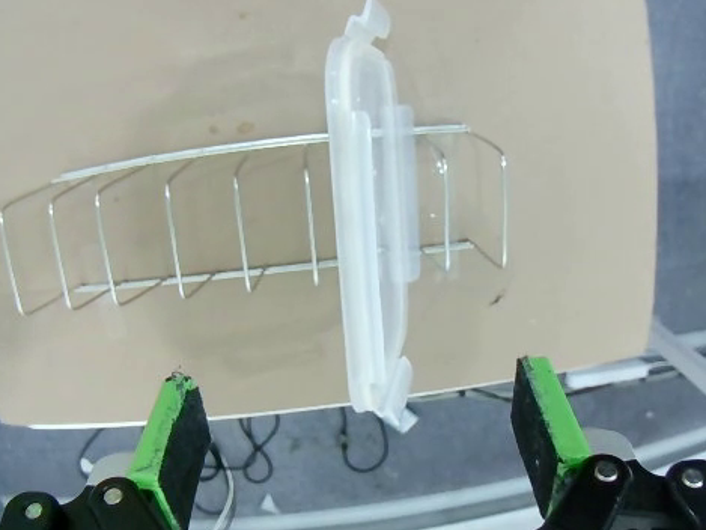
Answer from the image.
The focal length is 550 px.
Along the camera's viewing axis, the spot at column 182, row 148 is 15 inches out.
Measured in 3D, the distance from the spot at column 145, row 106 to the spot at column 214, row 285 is 6 inches.
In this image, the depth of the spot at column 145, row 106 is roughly 14 inches.
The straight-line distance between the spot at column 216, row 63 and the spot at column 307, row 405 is 11 inches.
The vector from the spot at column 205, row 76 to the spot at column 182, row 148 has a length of 2 inches.
